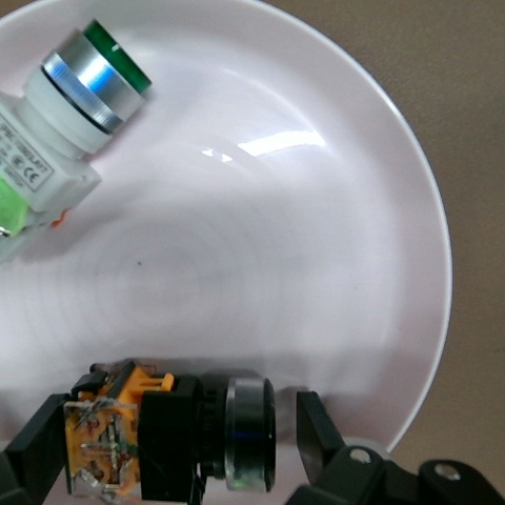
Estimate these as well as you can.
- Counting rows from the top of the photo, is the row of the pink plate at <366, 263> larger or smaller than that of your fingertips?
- smaller
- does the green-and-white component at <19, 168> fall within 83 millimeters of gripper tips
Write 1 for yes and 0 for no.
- 0
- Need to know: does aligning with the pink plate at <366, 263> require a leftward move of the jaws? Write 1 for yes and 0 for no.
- 0
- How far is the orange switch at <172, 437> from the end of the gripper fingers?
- 3.8 centimeters
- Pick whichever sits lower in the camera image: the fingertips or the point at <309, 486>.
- the point at <309, 486>
